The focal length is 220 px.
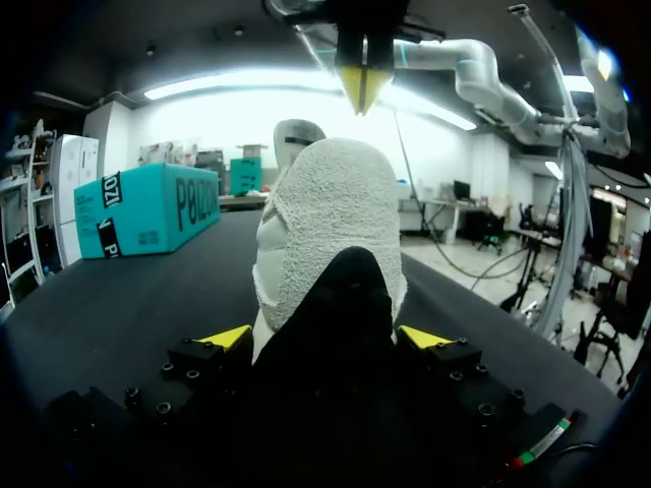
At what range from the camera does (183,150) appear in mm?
2447

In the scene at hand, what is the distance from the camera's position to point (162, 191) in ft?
0.882

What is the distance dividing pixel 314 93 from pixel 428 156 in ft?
7.656

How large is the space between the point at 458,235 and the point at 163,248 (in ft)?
14.597

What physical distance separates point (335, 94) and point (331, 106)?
0.832 feet

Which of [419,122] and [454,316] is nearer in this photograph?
[454,316]

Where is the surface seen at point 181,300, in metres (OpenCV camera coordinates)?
(-0.142, 0.050, 0.172)

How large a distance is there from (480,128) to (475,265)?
334.5cm

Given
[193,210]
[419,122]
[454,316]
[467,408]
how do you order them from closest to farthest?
[467,408]
[454,316]
[193,210]
[419,122]

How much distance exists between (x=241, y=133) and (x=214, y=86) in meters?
1.017

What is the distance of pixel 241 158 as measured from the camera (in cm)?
270.3

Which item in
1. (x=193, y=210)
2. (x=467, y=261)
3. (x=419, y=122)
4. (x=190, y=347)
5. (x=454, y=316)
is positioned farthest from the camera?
(x=419, y=122)

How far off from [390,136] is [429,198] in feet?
4.081

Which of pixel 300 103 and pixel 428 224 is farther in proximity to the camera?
pixel 428 224

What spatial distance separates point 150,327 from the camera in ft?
0.406

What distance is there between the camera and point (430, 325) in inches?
5.90

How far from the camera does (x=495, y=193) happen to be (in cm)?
327.2

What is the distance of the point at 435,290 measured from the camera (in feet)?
0.693

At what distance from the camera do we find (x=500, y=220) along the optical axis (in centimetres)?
295.0

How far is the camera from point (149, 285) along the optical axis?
191 millimetres

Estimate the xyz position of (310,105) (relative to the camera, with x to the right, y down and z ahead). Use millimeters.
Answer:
(-239, -2215, 2760)

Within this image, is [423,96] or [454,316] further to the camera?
[423,96]

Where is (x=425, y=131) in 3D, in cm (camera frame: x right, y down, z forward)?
(187.5, -222.5, 330.5)
